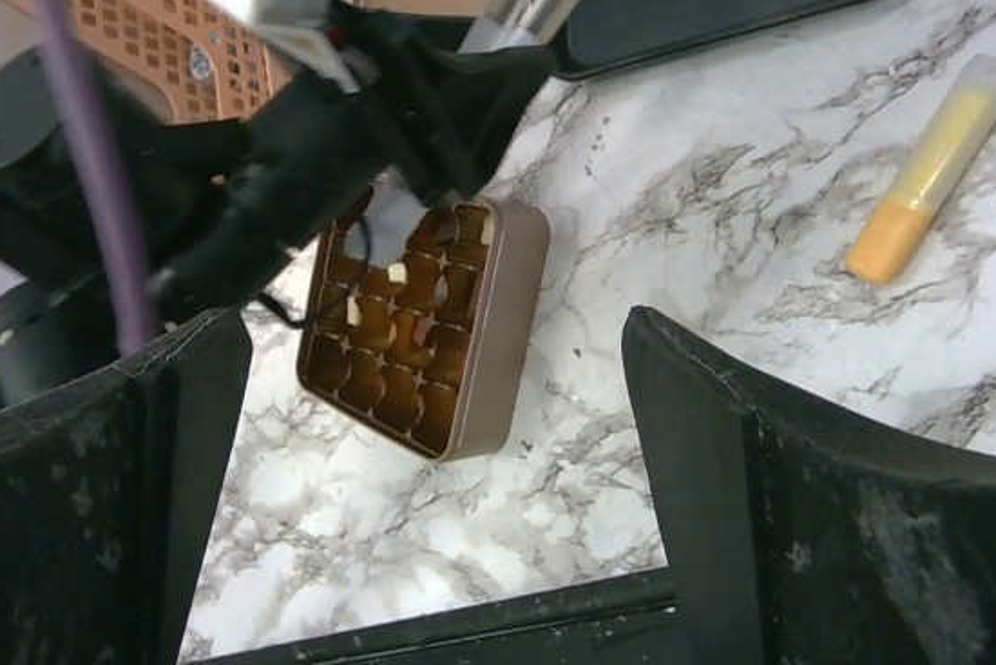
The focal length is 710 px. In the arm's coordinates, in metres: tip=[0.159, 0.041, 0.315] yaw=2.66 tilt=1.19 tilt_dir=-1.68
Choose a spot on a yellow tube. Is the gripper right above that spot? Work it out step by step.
Yellow tube: at (955, 134)
Going straight down, the gripper lands at: (845, 345)
Offset right in the image ≈ 0.062 m
Offset up in the image ≈ 0.097 m
Image right, in the arm's axes = (cos(yaw), sin(yaw)) = (cos(2.66), sin(2.66)) = (-0.886, 0.463)
Image up, in the arm's axes = (-sin(yaw), cos(yaw)) = (-0.463, -0.886)
Move = offset right × image right + offset up × image up = 0.062 × (-0.886, 0.463) + 0.097 × (-0.463, -0.886) = (-0.100, -0.057) m
Target = tip + move = (0.159, 0.041) + (-0.100, -0.057) = (0.059, -0.016) m
Length of the move = √((-0.100)² + (-0.057)²) = 0.115 m
Lined up (within 0.02 m)? 0.115 ≥ 0.02, so no
